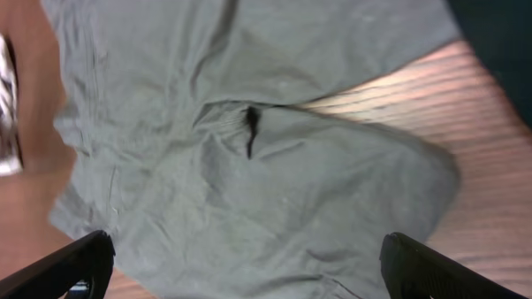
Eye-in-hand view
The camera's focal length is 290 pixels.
If the end effector travels 15 centimetres straight along where it's pointed, does it stop short of the grey fabric at (x=246, y=192)?
=> Yes
